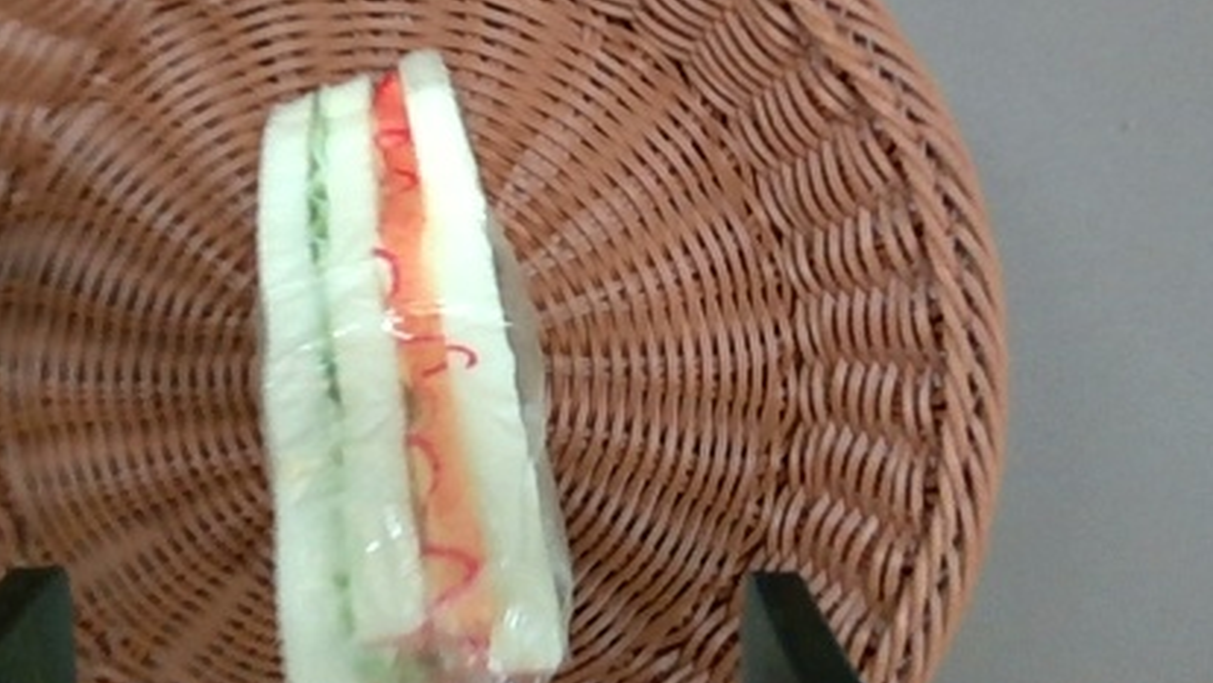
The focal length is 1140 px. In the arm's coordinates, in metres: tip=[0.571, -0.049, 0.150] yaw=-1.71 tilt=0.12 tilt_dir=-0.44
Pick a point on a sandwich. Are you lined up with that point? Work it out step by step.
Sandwich: pixel (408, 435)
Going straight down, the gripper lands at: (422, 520)
Error right in the image ≈ -0.002 m
Error up in the image ≈ 0.013 m
Image right, in the arm's axes = (cos(yaw), sin(yaw)) = (cos(-1.71), sin(-1.71)) = (-0.139, -0.990)
Image up, in the arm's axes = (-sin(yaw), cos(yaw)) = (0.990, -0.139)
Move = error right * image right + error up * image up = -0.002 * (-0.139, -0.990) + 0.013 * (0.990, -0.139) = (0.013, 0.000) m
New position = tip + move = (0.571, -0.049) + (0.013, 0.000) = (0.584, -0.049) m
Length of the move = sqrt(0.013^2 + 0.000^2) = 0.013 m
Lined up (within 0.02 m)? 0.013 < 0.02, so yes
